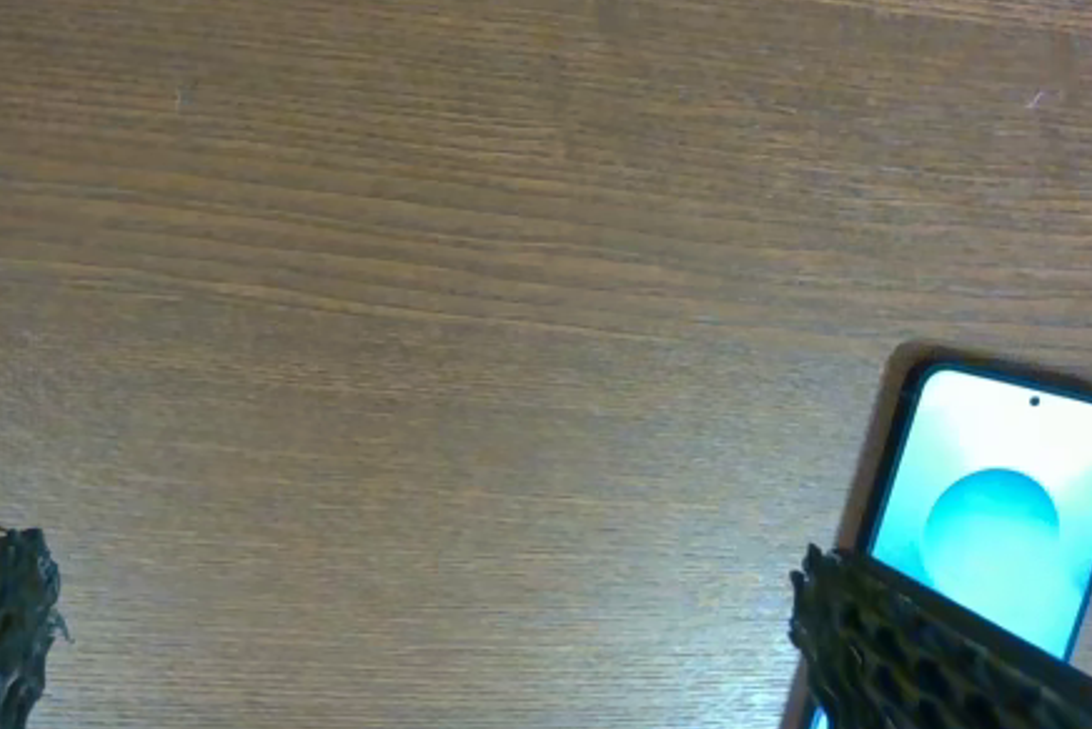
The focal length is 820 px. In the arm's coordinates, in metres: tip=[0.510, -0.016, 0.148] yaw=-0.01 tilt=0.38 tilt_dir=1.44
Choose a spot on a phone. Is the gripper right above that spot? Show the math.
Phone: pixel (1008, 449)
Going straight down, the gripper lands at: (410, 368)
Gap right in the picture ≈ 0.189 m
Gap up in the picture ≈ -0.025 m
Picture right, in the arm's axes = (cos(yaw), sin(yaw)) = (cos(-0.01), sin(-0.01)) = (1.000, -0.010)
Picture up, in the arm's axes = (-sin(yaw), cos(yaw)) = (0.010, 1.000)
Move = gap right * picture right + gap up * picture up = 0.189 * (1.000, -0.010) + (-0.025) * (0.010, 1.000) = (0.189, -0.027) m
Goal = tip + move = (0.510, -0.016) + (0.189, -0.027) = (0.699, -0.043) m
Distance to move = sqrt(0.189^2 + (-0.027)^2) = 0.191 m
Lined up (within 0.02 m)? 0.191 >= 0.02, so no
